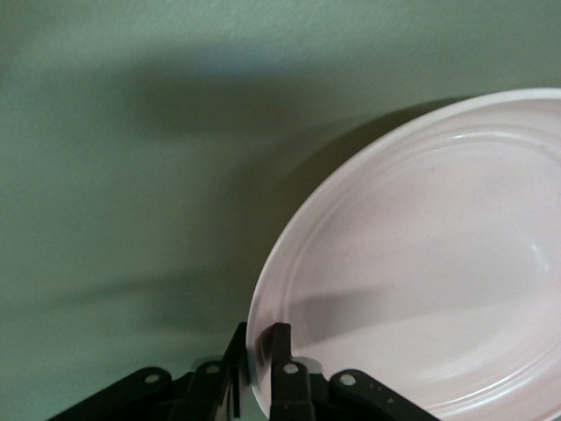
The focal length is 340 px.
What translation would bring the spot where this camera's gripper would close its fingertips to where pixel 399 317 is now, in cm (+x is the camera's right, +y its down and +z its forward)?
(6.7, -1.2, 0.0)

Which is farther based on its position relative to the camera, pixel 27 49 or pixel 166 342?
pixel 166 342

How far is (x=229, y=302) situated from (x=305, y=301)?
0.036 meters

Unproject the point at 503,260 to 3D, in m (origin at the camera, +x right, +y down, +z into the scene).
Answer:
(0.103, 0.022, 0.157)

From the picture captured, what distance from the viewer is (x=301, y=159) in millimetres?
133

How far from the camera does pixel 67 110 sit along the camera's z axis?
11.9 cm

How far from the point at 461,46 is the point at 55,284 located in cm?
18.9

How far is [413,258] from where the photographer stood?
0.501ft

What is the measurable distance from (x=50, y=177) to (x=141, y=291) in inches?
2.37

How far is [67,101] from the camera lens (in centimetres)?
11.7

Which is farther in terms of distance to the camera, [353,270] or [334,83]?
[353,270]

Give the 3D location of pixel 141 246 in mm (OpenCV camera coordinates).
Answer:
(-60, 14, 143)

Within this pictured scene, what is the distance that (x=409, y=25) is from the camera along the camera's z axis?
0.116 metres

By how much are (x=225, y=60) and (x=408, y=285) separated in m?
0.124

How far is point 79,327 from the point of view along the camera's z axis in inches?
6.24

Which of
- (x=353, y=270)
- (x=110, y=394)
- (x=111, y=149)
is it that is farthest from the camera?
(x=353, y=270)

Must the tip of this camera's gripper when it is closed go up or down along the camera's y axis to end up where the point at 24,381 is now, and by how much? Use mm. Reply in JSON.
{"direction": "down", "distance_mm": 21}

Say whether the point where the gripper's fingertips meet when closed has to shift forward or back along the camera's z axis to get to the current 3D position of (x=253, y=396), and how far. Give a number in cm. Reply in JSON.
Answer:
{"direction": "forward", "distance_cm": 2.5}

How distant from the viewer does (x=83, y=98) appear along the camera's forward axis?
0.117 meters

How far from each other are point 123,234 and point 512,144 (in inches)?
6.39

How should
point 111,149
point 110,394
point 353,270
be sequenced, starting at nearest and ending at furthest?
point 110,394
point 111,149
point 353,270

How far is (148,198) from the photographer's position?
0.442 ft

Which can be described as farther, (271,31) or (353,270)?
(353,270)

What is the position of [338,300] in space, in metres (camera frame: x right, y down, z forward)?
(0.026, 0.040, 0.157)

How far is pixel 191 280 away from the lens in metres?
0.152

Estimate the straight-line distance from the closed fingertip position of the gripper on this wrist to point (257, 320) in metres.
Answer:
0.033

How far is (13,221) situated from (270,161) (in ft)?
0.344
